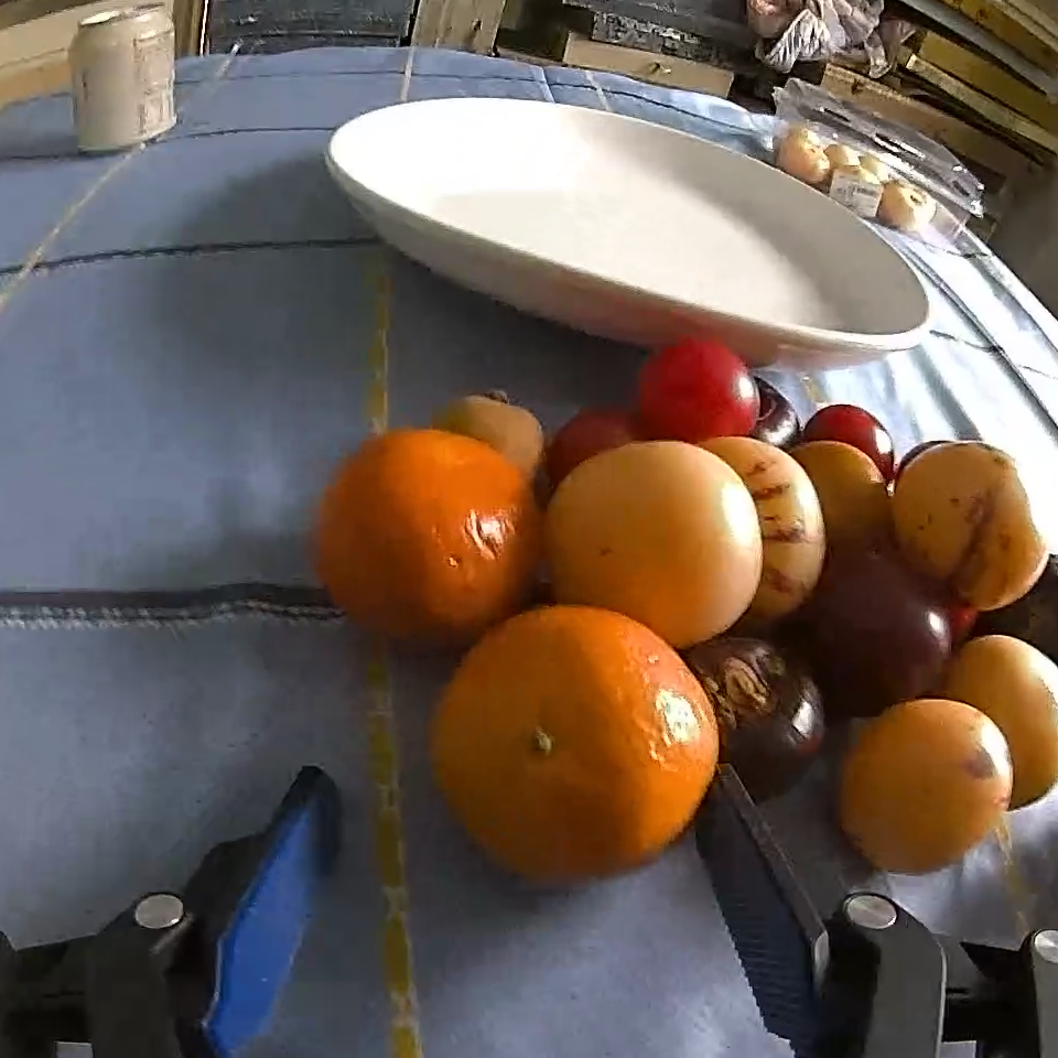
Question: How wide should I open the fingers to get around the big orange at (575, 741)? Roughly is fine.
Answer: It's about 4 centimetres across.

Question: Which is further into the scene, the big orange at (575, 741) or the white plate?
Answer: The white plate, by depth.

